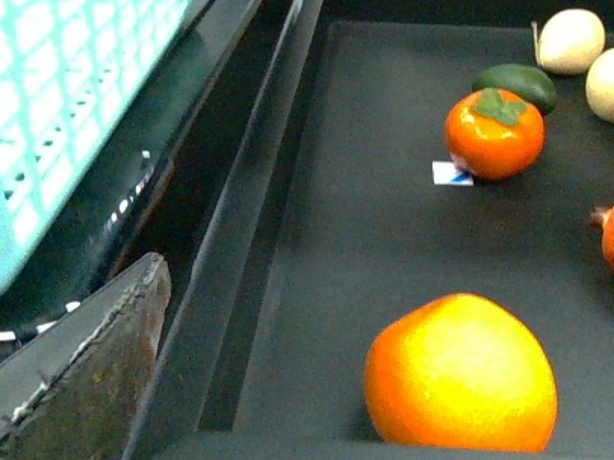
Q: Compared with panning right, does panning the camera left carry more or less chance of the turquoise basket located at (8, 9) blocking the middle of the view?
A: more
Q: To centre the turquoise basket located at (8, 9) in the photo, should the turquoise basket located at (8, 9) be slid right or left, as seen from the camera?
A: right
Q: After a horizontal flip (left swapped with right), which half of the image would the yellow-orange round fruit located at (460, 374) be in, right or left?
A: left
